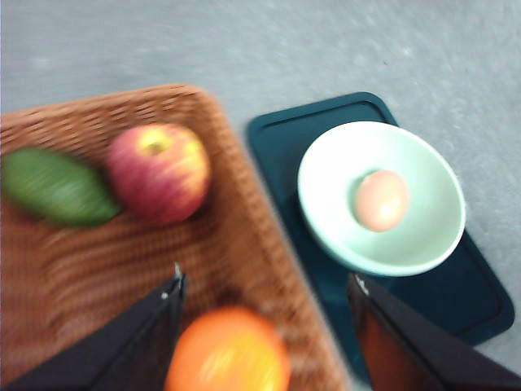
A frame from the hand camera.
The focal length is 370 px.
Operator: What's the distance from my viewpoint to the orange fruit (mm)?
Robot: 220 mm, roughly.
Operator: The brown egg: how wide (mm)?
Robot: It's about 48 mm across.
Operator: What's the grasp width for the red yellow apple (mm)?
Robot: roughly 71 mm
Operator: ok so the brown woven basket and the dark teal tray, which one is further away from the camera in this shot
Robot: The dark teal tray is the farther one.
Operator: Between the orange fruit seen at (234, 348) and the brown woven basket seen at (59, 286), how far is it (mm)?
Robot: Roughly 149 mm.
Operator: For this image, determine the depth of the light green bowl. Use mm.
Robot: The camera is 346 mm from the light green bowl.
